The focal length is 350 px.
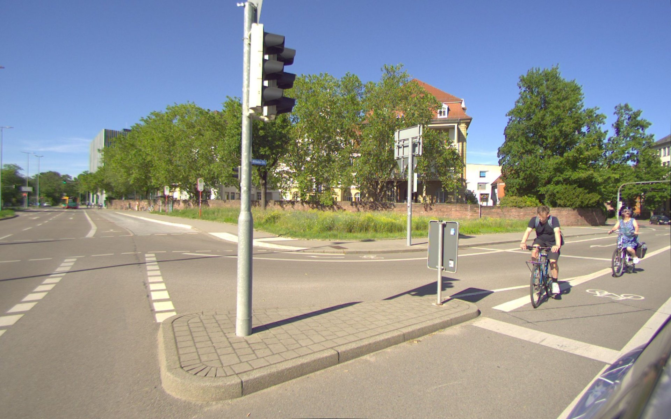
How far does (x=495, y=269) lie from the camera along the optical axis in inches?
371

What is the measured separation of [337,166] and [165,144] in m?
29.5

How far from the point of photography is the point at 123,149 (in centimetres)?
6055

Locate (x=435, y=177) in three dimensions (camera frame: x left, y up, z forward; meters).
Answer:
(-15.72, 4.01, 52.34)

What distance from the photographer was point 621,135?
149 feet

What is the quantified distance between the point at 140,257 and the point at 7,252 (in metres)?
4.38

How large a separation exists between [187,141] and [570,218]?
171ft

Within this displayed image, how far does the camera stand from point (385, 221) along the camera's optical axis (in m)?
19.9

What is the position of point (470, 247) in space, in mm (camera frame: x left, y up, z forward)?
(-6236, -1822, 15554)

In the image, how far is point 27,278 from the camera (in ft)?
22.8

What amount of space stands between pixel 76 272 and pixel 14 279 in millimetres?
998

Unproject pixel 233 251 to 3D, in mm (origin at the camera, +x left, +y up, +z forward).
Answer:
(3250, -1490, 11574)

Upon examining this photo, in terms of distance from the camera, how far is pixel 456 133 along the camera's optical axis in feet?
169

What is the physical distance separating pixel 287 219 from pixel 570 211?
39978 millimetres

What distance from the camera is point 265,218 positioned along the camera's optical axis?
69.7ft

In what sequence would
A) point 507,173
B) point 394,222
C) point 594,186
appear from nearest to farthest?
point 394,222, point 594,186, point 507,173

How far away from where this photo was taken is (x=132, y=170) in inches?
2260

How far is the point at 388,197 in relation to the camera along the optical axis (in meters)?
54.9

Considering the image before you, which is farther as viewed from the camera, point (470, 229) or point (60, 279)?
point (470, 229)

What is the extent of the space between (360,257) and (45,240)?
12293 mm

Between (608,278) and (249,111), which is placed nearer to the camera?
(249,111)

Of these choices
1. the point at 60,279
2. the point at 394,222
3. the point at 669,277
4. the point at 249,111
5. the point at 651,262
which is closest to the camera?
the point at 249,111

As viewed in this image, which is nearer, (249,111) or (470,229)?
(249,111)
